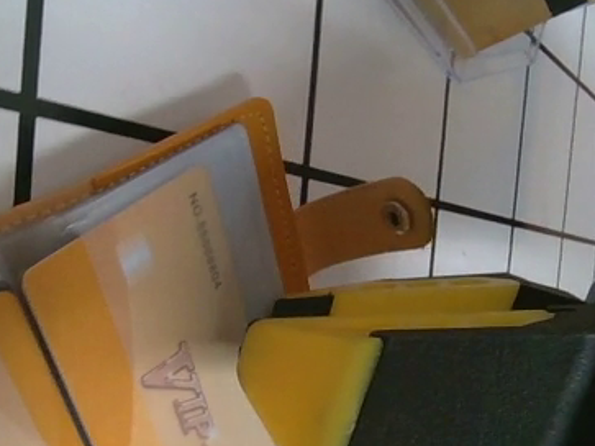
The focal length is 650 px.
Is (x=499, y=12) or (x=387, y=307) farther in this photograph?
(x=499, y=12)

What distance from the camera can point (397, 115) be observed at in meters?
0.26

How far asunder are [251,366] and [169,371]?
19 mm

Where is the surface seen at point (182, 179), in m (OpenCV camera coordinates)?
(-0.026, -0.010, 0.145)

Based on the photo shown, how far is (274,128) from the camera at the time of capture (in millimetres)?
173

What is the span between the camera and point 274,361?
5.47 inches

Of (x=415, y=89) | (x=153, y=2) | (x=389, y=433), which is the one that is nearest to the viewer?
(x=389, y=433)

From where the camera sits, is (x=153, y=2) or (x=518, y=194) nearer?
(x=153, y=2)

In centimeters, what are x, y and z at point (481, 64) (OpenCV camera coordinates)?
(8.3, -7.2, 32.0)

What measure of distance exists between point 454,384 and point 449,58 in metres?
0.20

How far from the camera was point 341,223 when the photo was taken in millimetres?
183

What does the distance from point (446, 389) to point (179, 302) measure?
6.0cm

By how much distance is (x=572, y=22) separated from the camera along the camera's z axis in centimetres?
44.0

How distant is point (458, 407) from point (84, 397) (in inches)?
2.82

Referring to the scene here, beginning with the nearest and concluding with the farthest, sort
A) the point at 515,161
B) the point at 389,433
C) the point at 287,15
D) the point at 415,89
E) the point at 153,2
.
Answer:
the point at 389,433, the point at 153,2, the point at 287,15, the point at 415,89, the point at 515,161

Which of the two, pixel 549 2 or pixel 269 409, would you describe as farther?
pixel 549 2

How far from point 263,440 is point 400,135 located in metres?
0.14

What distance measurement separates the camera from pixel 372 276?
0.813 feet

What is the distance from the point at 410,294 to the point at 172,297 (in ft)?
0.21

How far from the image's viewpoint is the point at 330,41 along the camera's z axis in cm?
21.8

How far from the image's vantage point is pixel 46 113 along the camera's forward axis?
0.13 meters

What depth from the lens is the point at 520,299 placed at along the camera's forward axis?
166 millimetres

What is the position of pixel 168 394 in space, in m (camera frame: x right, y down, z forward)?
(-0.029, 0.039, 0.142)
